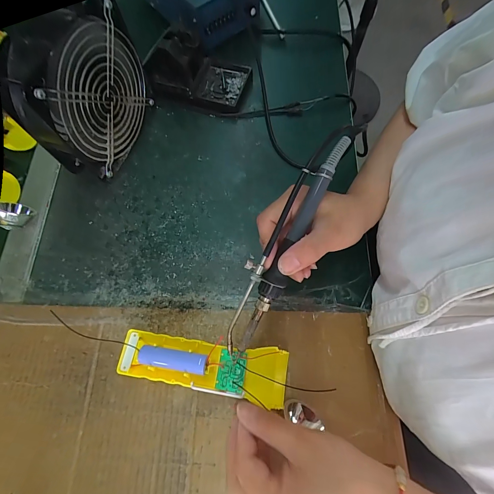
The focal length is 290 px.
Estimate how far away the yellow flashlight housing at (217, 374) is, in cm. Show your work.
Edge pixels: (125, 342), (286, 380)
Actual span parallel to the image plane ≈ 15.7 cm
Apparent span = √((286 − 125)² + (380 − 342)²) = 165 px
Distance from the camera = focal length × actual span ÷ apparent span = 290 × 15.7 ÷ 165 = 27.6 cm
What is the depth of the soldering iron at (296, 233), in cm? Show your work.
Edge pixels: (344, 127), (228, 353)
Actual span parallel to the image plane ≈ 21.5 cm
Apparent span = √((344 − 228)² + (353 − 127)²) = 254 px
Distance from the camera = focal length × actual span ÷ apparent span = 290 × 21.5 ÷ 254 = 24.5 cm
